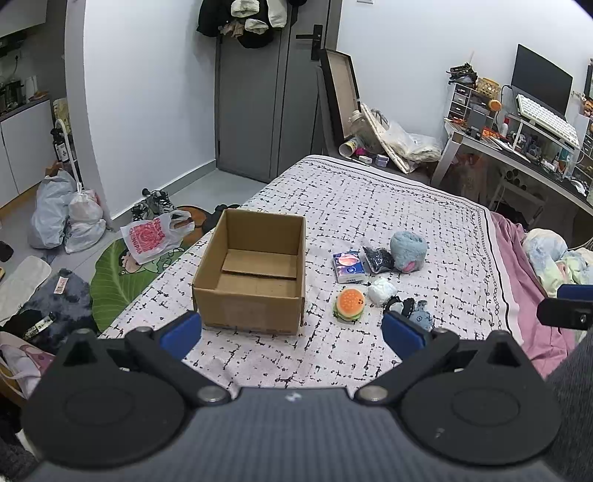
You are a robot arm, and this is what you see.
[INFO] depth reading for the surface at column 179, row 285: 469mm.
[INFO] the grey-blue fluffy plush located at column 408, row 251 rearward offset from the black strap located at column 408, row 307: 69mm.
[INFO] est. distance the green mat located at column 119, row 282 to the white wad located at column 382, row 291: 1054mm.
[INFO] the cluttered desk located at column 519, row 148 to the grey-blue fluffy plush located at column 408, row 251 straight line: 911mm.
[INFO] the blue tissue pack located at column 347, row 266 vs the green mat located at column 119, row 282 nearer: The blue tissue pack.
